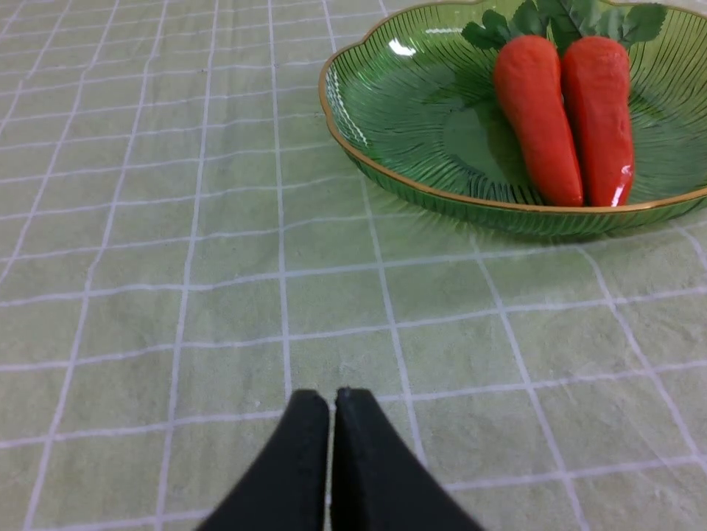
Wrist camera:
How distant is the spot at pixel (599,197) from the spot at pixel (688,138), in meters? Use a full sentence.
The estimated distance from the spot at pixel (599,197) to the spot at pixel (688,138) is 0.096 m.
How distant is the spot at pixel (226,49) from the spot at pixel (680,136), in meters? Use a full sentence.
The estimated distance from the spot at pixel (226,49) to the spot at pixel (680,136) is 0.329 m.
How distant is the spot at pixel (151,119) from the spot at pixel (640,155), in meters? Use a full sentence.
The estimated distance from the spot at pixel (151,119) to the spot at pixel (640,155) is 0.305 m.
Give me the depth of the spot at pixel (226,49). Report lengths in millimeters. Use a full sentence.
The z-distance from the camera to the spot at pixel (226,49) is 523 mm.
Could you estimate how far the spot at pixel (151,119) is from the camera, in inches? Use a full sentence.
The distance between the lens and the spot at pixel (151,119) is 17.6 in.
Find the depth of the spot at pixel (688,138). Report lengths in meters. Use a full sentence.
From where the picture was taken, the spot at pixel (688,138) is about 0.384 m away.
